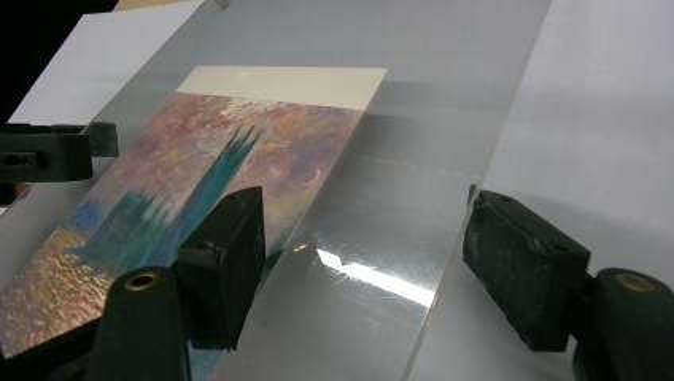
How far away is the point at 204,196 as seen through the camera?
136 mm

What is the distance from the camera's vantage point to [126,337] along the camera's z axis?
5.0cm

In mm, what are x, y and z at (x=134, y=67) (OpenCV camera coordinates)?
(-184, -112, 312)

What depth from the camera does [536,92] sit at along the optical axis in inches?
5.10

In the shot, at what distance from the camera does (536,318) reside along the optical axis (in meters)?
0.069

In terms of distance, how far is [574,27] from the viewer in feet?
0.431

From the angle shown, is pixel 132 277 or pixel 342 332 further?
pixel 342 332

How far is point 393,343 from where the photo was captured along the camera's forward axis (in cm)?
11.7

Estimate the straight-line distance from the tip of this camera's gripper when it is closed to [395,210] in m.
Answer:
0.029

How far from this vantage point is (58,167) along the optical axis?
0.164 m

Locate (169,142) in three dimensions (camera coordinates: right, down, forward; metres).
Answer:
(-0.083, -0.024, 0.170)

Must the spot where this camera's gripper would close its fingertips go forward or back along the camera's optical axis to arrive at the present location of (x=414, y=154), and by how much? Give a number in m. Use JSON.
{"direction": "forward", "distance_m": 0.032}

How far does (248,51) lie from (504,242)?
0.690ft

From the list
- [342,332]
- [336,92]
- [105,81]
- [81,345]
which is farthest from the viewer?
[105,81]

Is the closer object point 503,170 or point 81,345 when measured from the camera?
point 81,345

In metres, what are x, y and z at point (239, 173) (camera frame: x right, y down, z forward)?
(-0.038, -0.006, 0.135)

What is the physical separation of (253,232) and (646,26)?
149mm

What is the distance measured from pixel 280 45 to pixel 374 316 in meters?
0.179

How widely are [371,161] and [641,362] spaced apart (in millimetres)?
113

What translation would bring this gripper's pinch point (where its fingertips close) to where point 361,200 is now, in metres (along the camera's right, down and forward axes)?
(0.002, -0.002, 0.033)

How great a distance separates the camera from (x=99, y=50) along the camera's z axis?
1.211 feet

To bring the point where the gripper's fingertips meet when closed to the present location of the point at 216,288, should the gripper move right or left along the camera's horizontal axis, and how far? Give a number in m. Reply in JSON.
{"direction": "left", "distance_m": 0.031}

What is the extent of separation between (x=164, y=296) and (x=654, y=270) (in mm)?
123

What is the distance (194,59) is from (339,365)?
0.811 ft

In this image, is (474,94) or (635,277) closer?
(635,277)

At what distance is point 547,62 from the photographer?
13.2cm

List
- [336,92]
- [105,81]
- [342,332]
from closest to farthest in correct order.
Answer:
[342,332], [336,92], [105,81]
